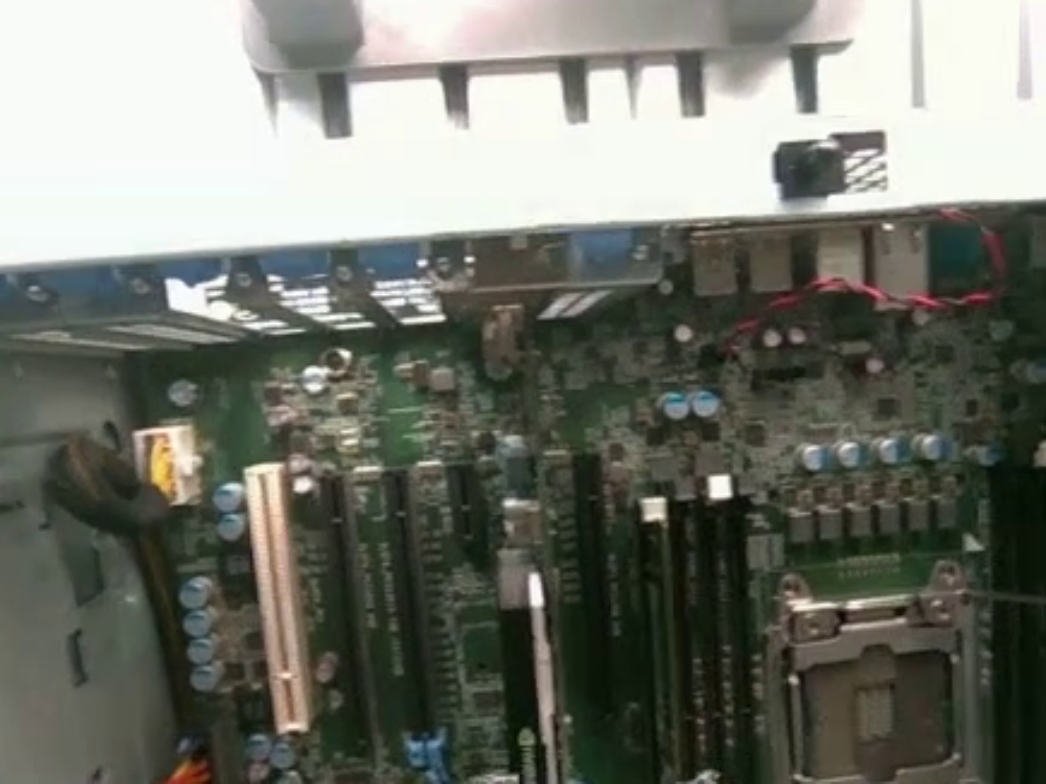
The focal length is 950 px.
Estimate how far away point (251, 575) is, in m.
0.307
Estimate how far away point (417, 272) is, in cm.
19.4
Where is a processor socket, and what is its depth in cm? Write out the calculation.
Position in the image: (871, 679)
Opposite edges: (769, 708), (978, 698)
Apparent size = √((978 - 769)² + (708 - 698)²) = 209 px
Physical size ≈ 7.7 cm
Depth = focal length × physical size / apparent size = 950 × 7.7 / 209 = 35.0 cm
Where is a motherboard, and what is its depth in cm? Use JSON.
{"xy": [727, 527], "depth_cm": 31.5}
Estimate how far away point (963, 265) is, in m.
0.310
